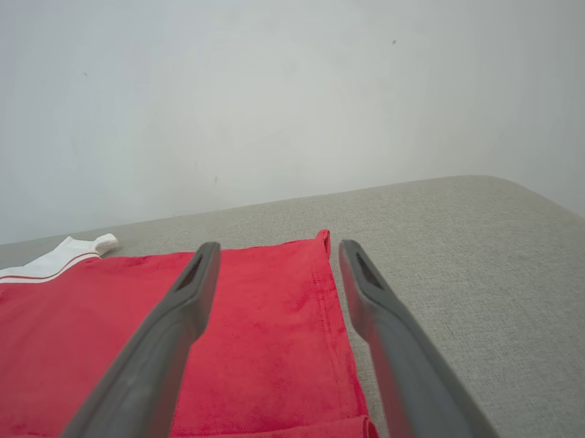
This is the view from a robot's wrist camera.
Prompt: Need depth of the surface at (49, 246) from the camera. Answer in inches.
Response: Estimated at 17.6 inches.

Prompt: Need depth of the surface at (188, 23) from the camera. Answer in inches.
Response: Estimated at 21.1 inches.

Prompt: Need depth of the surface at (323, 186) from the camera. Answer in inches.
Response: Estimated at 26.0 inches.

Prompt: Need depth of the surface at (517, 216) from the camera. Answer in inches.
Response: Estimated at 13.3 inches.

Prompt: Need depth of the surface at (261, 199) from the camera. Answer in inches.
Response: Estimated at 26.4 inches.

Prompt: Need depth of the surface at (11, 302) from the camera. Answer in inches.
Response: Estimated at 12.3 inches.

